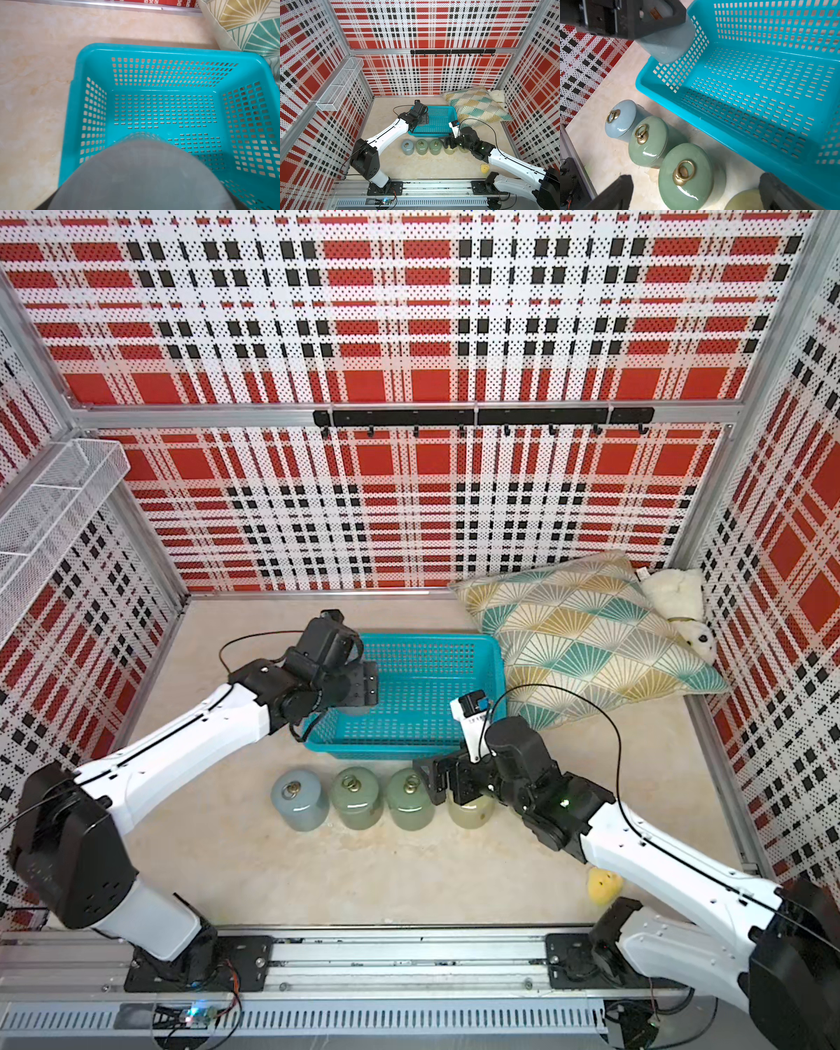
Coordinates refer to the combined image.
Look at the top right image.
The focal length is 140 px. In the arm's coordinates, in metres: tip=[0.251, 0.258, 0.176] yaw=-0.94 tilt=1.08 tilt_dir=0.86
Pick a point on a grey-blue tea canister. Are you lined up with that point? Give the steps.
Grey-blue tea canister: pixel (669, 43)
Where the gripper would land, going straight down: (734, 195)
Offset right in the image ≈ -0.030 m
Offset up in the image ≈ 0.149 m
Image right, in the arm's axes = (cos(yaw), sin(yaw)) = (cos(-0.94), sin(-0.94)) = (0.590, -0.808)
Image up, in the arm's axes = (-sin(yaw), cos(yaw)) = (0.808, 0.590)
Move = offset right * image right + offset up * image up = -0.030 * (0.590, -0.808) + 0.149 * (0.808, 0.590) = (0.103, 0.112) m
New position = tip + move = (0.251, 0.258) + (0.103, 0.112) = (0.354, 0.370) m
Distance to move = sqrt(0.103^2 + 0.112^2) = 0.152 m
Lined up (within 0.02 m)? 0.152 >= 0.02, so no
